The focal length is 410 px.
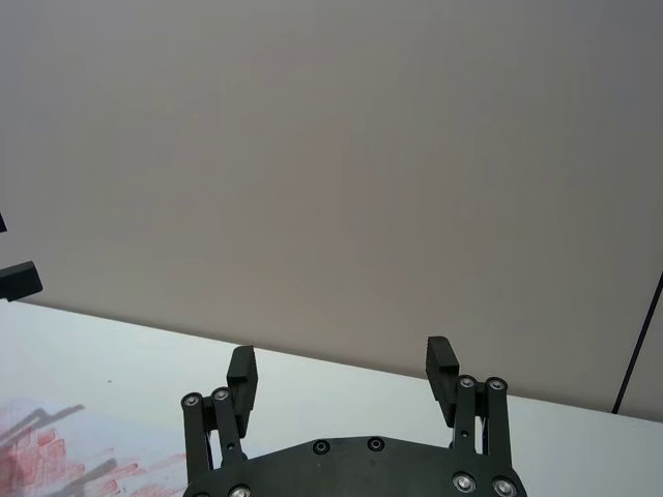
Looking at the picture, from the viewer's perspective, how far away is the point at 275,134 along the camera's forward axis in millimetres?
386

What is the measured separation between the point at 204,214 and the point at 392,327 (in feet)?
0.768

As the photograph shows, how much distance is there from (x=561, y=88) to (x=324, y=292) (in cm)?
29.2

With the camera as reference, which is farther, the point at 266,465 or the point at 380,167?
the point at 380,167

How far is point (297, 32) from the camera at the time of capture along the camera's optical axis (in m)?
0.357

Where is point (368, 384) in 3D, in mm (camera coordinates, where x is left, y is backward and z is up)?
(-36, -423, -142)

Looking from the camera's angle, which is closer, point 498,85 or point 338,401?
point 498,85

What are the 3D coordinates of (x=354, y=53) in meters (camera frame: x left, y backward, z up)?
(-0.018, -0.353, 0.170)

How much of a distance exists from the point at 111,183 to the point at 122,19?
159 millimetres

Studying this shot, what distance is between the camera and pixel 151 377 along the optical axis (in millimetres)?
405

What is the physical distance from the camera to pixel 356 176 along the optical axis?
0.389 meters

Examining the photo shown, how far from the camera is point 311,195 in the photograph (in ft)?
1.319

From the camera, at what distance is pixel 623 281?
15.34 inches

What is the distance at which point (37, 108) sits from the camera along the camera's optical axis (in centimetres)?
42.1

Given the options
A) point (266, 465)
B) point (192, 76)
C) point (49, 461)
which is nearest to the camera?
point (266, 465)

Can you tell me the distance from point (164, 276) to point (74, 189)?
0.439ft

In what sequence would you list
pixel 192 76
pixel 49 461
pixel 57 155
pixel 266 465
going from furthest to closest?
pixel 57 155
pixel 192 76
pixel 49 461
pixel 266 465

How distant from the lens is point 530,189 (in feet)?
1.223

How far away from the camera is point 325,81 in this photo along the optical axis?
0.361 meters

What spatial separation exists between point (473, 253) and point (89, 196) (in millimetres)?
410

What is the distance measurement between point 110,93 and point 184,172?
0.102m

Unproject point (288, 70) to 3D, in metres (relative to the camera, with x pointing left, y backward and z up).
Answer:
(0.041, -0.366, 0.160)
